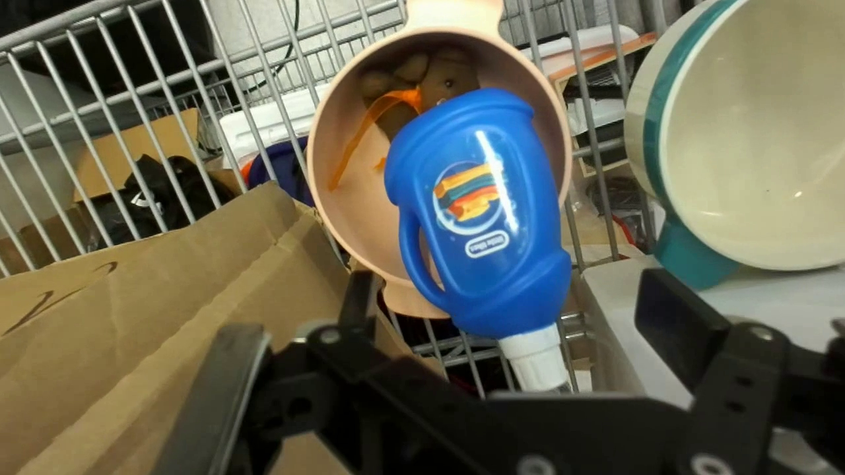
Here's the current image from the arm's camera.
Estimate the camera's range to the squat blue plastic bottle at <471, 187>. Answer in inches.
around 7.6 inches
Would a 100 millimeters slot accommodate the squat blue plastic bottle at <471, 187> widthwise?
yes
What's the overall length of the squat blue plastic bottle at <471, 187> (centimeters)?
around 11.7 centimeters
